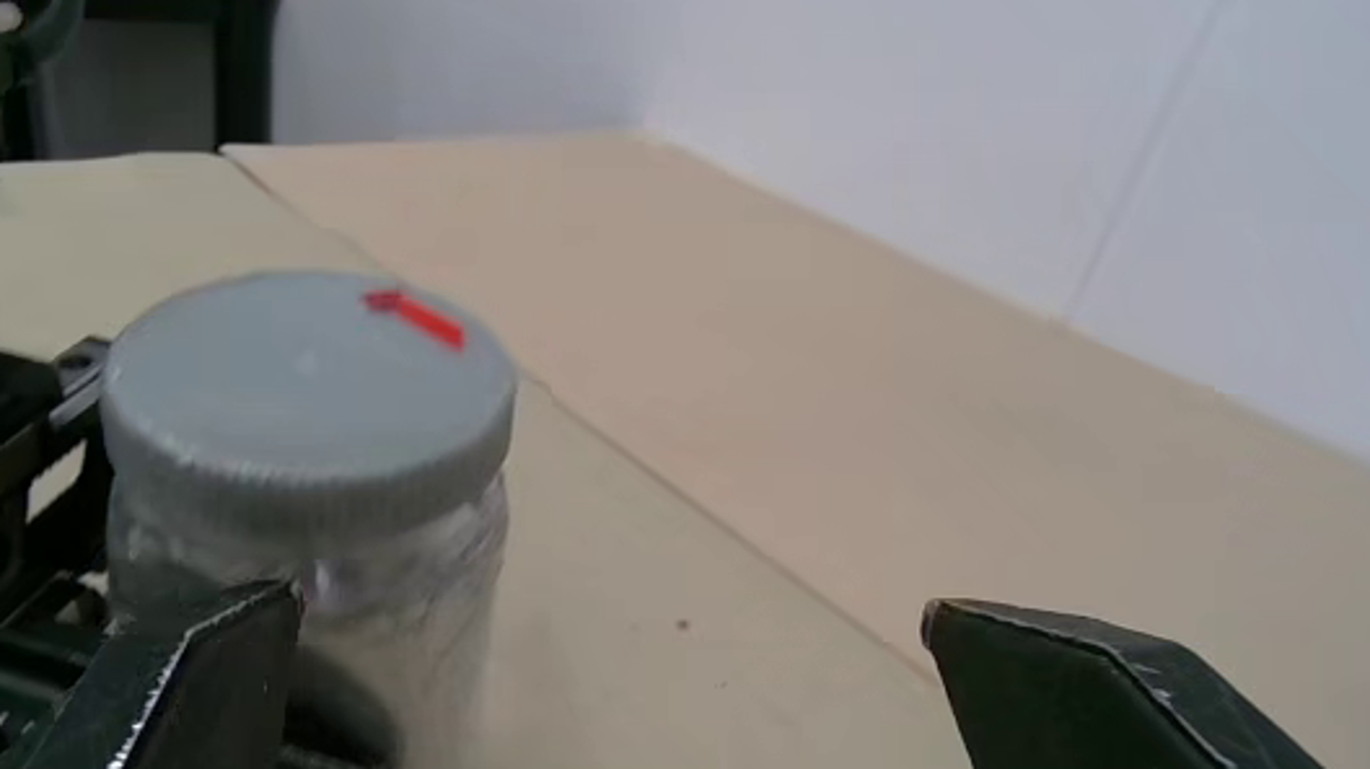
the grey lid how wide 5.5 centimetres
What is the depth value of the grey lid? 13.0 centimetres
